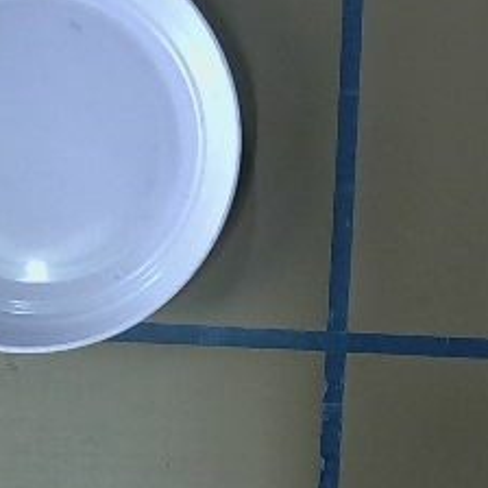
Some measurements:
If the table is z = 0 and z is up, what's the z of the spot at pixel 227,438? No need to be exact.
Measured up from the table, the spot at pixel 227,438 is at 0cm.
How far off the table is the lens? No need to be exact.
The camera is 49cm above the table.
